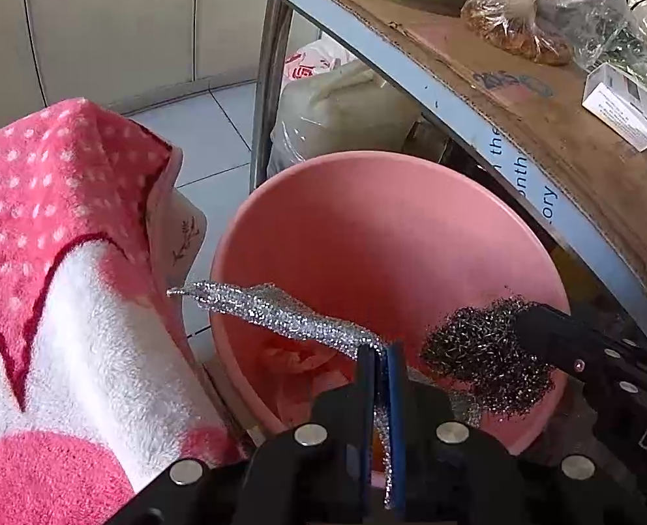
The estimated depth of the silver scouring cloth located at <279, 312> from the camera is 13.3 cm.
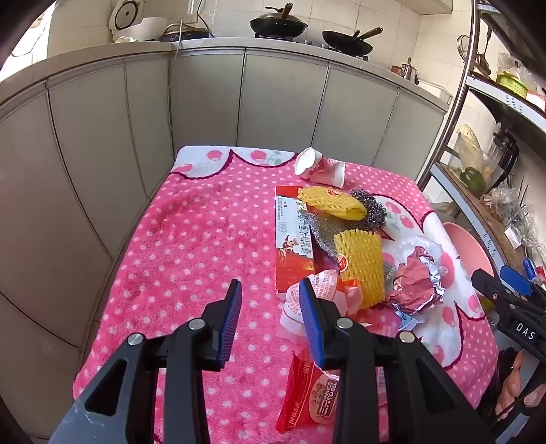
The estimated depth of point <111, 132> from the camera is 49.7 cm.
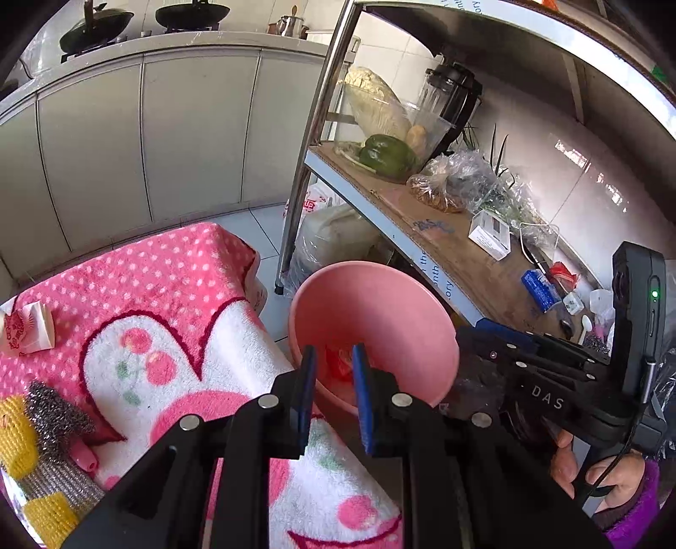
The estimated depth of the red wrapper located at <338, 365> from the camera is 45.6 cm.
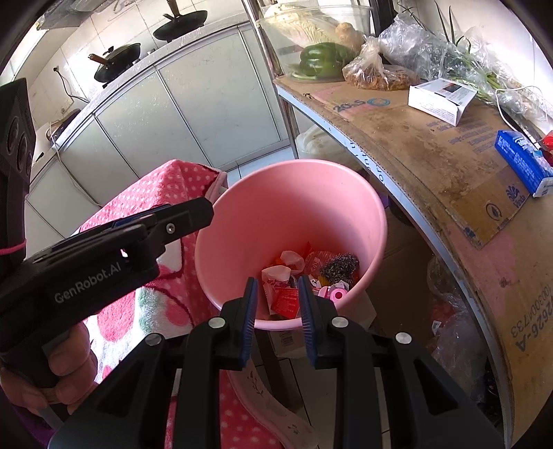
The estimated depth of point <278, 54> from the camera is 39.2 cm.
